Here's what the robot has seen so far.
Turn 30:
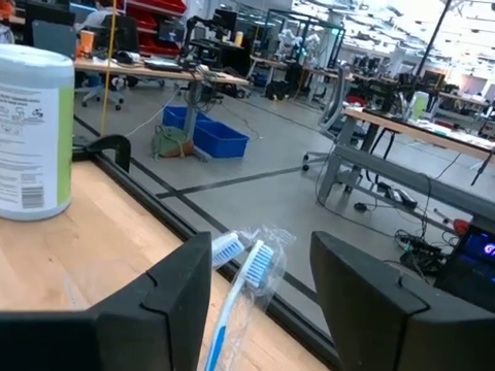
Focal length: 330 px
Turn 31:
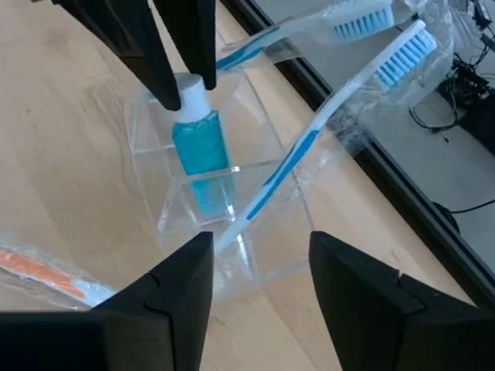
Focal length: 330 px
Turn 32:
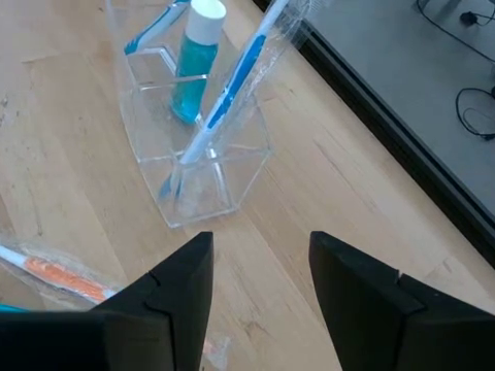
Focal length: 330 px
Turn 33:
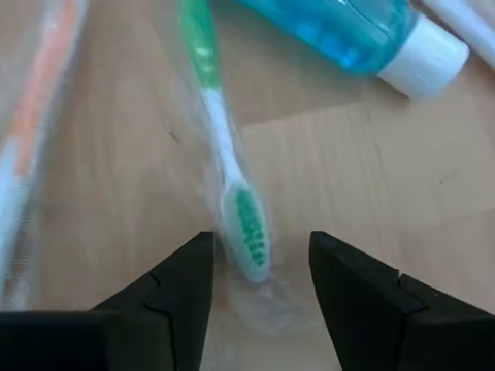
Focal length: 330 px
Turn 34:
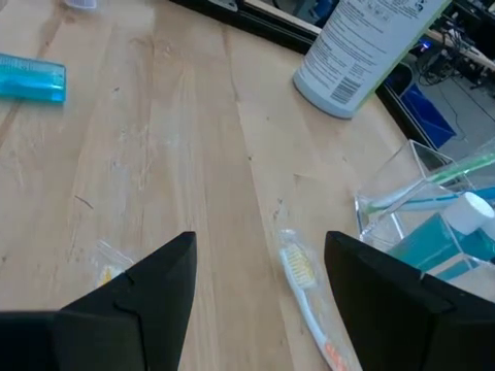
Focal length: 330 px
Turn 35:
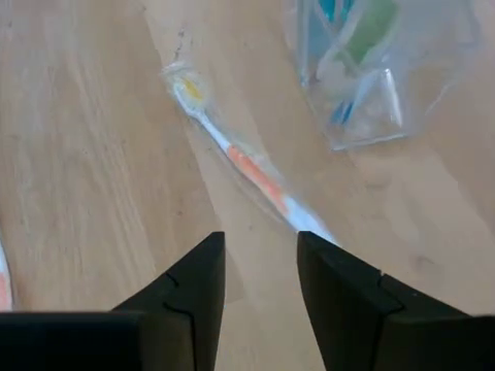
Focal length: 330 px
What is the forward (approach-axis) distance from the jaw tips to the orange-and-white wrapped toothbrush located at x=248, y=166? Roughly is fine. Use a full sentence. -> Measured along the approach axis, the fingertips are short of the orange-and-white wrapped toothbrush located at x=248, y=166 by 115 mm.
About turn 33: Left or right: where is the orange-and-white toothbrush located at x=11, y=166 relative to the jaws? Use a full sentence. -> Aligning the TCP with the orange-and-white toothbrush located at x=11, y=166 requires a shift to the left.
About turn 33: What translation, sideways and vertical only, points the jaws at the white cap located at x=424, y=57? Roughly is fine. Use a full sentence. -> In the wrist camera view, aligning the jaws with the white cap located at x=424, y=57 takes a move of 56 mm right and 58 mm up.
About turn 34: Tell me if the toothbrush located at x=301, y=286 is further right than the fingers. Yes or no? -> Yes.
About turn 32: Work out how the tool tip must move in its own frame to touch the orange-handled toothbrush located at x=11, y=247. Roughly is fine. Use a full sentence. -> Seen from the gripper's frame, the fingertips reach the orange-handled toothbrush located at x=11, y=247 by moving 142 mm left, 49 mm down and 78 mm forward.
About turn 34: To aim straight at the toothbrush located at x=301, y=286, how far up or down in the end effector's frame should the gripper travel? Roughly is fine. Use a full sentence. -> Relative to where the jaws point in the wrist view, the toothbrush located at x=301, y=286 is 94 mm down.
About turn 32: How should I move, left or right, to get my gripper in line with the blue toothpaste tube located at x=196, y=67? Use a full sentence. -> Relative to the gripper, the blue toothpaste tube located at x=196, y=67 is on the left.
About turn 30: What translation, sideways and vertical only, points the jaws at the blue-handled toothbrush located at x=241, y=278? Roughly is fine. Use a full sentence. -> Before approaching the blue-handled toothbrush located at x=241, y=278, the arm must first move 1 mm left and 91 mm down.
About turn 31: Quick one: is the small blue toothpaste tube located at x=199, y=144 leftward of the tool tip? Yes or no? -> Yes.
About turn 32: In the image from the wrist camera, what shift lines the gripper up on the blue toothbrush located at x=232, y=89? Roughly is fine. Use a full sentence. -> To point right at the blue toothbrush located at x=232, y=89, I need to shift 8 mm left and 41 mm up.
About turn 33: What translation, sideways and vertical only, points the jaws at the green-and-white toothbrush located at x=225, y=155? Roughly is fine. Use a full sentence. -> For a straight-on approach to the green-and-white toothbrush located at x=225, y=155, shift the end effector 12 mm left and 25 mm up.
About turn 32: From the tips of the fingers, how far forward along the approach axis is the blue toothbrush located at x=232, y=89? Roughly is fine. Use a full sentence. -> Moving straight along its axis, the tool tip reaches the level of the blue toothbrush located at x=232, y=89 after 109 mm.
